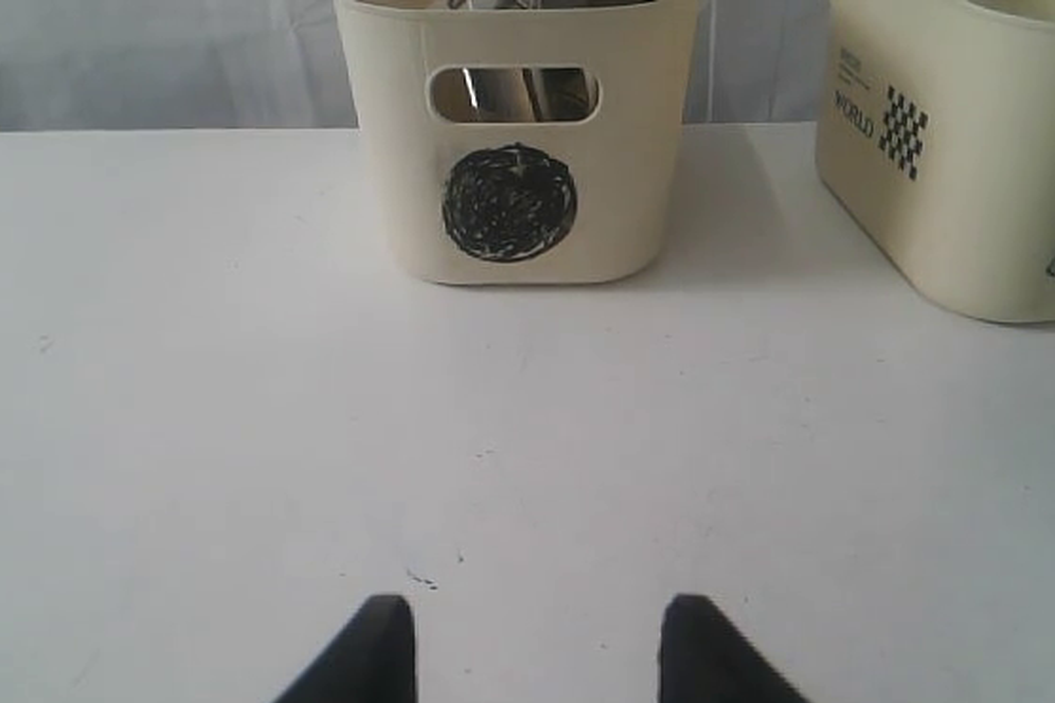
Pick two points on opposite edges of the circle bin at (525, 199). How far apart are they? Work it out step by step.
Real size ≈ 15.5 cm
Opposite edges: (364, 142), (679, 142)
Apparent size = 679 − 364 = 315 px
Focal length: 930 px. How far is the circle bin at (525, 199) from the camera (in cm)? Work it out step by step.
Depth = focal length × real size ÷ apparent size = 930 × 15.5 ÷ 315 = 45.8 cm
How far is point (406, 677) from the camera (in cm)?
10.9
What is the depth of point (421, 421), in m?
0.41
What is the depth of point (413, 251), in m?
0.49
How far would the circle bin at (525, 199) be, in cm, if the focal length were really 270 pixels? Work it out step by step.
Depth = focal length × real size ÷ apparent size = 270 × 15.5 ÷ 315 = 13.3 cm
